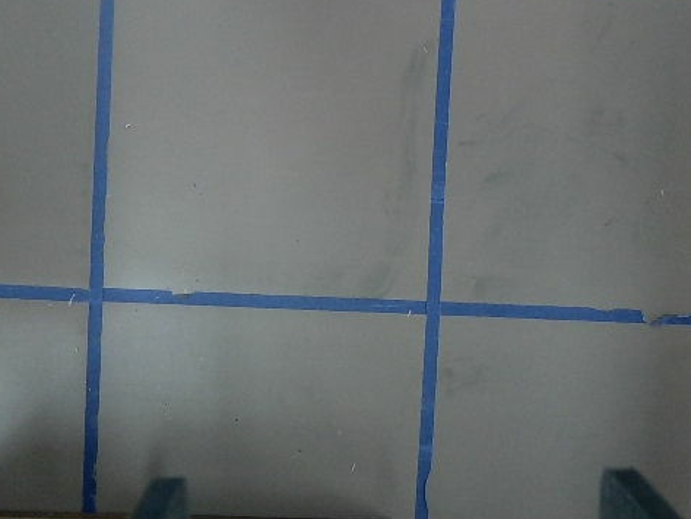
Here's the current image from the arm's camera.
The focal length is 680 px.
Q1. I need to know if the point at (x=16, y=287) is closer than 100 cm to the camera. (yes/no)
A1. yes

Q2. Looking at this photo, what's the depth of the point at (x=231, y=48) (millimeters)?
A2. 480 mm

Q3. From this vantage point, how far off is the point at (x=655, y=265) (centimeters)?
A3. 49.6 cm

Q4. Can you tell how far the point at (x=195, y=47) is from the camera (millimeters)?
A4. 480 mm

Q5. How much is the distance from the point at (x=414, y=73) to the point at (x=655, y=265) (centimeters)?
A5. 22.4 cm

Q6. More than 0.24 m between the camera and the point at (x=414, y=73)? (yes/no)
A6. yes

